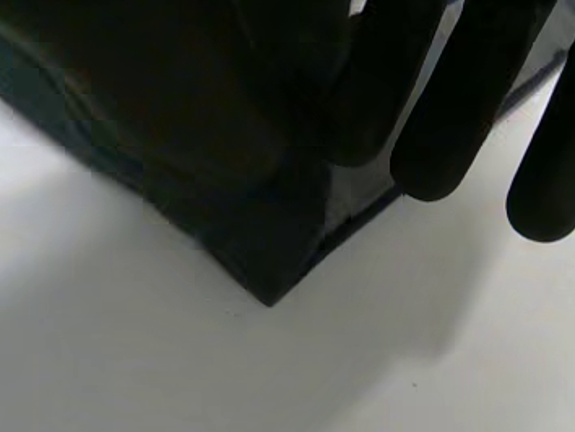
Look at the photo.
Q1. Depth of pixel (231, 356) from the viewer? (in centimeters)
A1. Close to 14.1 cm.

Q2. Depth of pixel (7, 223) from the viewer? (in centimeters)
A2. Close to 14.1 cm.

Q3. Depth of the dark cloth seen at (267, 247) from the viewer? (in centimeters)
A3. Close to 15.2 cm.

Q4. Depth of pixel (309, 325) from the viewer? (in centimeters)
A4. Close to 15.0 cm.

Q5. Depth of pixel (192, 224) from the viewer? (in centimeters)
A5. Close to 15.1 cm.

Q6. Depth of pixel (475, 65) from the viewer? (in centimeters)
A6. Close to 12.3 cm.

